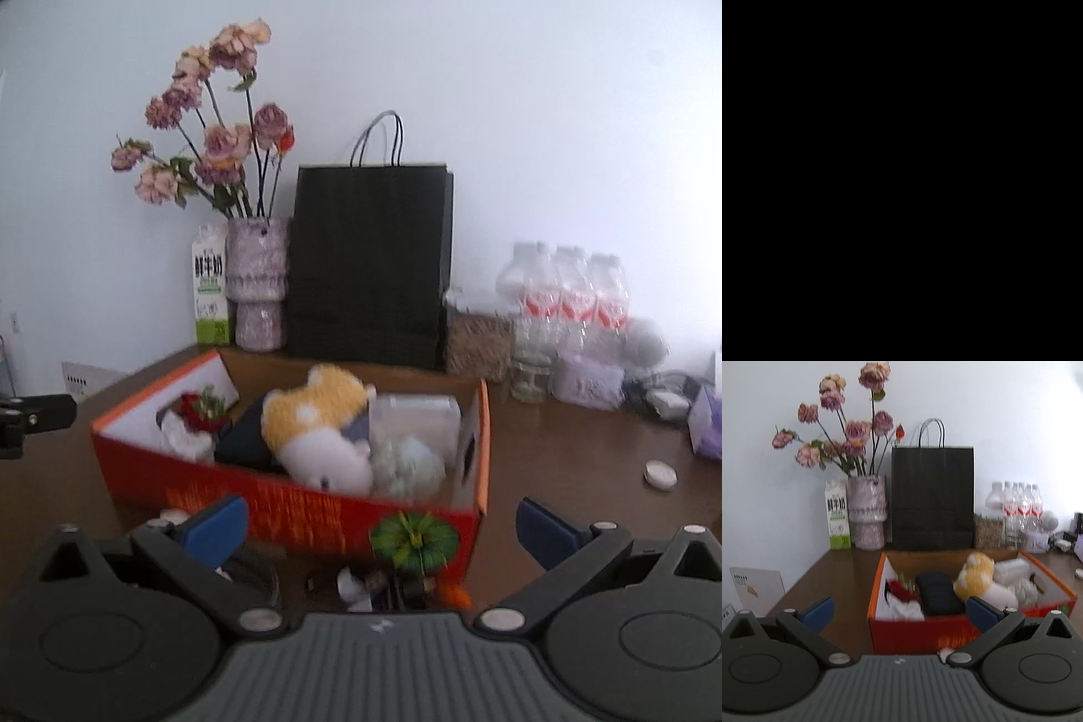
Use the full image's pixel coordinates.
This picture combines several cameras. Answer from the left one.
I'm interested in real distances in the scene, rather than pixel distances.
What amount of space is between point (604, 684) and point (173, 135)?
106.9 cm

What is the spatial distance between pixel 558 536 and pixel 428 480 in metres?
0.227

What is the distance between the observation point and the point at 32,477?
0.343m

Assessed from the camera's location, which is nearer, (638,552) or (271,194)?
(638,552)

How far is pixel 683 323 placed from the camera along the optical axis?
1.898ft

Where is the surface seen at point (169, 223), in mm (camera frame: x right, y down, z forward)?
(-452, -335, 869)

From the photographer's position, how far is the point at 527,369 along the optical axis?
57.3 cm

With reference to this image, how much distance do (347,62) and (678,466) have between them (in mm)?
852

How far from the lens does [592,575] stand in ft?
0.196

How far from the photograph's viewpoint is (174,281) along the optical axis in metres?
0.911

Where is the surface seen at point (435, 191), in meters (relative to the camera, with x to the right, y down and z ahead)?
(0.106, -0.250, 0.562)

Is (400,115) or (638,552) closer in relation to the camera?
(638,552)

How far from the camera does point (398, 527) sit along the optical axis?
24.5 centimetres

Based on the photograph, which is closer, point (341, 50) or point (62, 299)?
point (341, 50)

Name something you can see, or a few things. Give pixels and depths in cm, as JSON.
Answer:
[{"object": "orange box", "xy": [293, 510], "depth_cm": 26.2}, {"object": "plush toy", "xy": [321, 428], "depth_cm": 34.7}, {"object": "table", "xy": [565, 443], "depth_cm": 44.7}]

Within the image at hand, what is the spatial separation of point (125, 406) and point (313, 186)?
457mm

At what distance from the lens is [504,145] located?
60.7 cm

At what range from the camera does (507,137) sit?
60.1 centimetres
